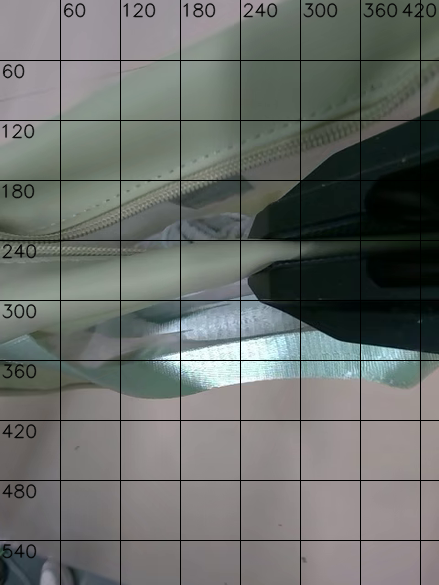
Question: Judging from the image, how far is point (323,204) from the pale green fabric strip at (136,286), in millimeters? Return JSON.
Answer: {"answer_mm": 43}

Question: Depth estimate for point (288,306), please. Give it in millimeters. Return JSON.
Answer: {"answer_mm": 73}

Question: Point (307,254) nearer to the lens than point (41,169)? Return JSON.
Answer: {"answer": true}

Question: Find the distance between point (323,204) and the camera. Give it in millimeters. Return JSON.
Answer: {"answer_mm": 66}

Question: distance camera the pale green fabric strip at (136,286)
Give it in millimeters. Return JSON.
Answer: {"answer_mm": 80}

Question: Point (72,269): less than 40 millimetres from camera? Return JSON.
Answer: {"answer": false}

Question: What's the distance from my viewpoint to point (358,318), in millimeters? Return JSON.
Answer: {"answer_mm": 63}

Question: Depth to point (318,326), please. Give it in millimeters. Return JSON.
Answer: {"answer_mm": 69}

